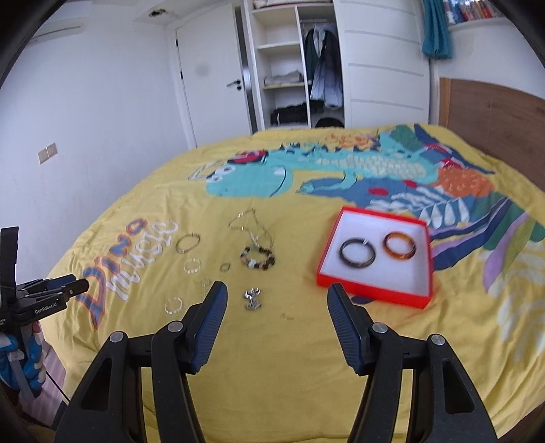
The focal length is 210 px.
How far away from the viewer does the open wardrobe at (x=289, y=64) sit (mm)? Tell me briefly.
1563 mm or so.

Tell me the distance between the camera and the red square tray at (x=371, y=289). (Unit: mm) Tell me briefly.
Close to 301 mm.

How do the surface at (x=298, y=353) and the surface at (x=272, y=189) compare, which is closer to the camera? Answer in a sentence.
The closer one is the surface at (x=298, y=353).

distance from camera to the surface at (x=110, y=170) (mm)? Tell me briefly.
Around 1293 mm.

